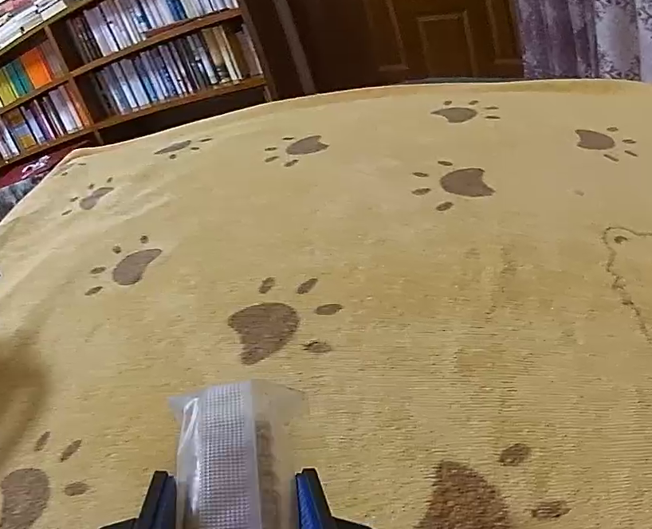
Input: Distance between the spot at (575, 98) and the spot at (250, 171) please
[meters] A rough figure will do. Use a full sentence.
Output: As the crow flies, the spot at (575, 98) to the spot at (250, 171) is 0.34 m.
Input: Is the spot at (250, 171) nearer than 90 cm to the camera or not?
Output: yep
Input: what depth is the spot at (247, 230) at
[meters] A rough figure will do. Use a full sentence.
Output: In camera coordinates, the spot at (247, 230) has a depth of 0.34 m.
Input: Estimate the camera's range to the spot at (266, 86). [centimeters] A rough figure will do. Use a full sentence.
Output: The distance between the lens and the spot at (266, 86) is 160 cm.
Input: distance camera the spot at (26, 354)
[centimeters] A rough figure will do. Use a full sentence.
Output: The distance from the camera to the spot at (26, 354) is 28 cm.
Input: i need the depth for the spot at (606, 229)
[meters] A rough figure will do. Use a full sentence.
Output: In camera coordinates, the spot at (606, 229) has a depth of 0.27 m.
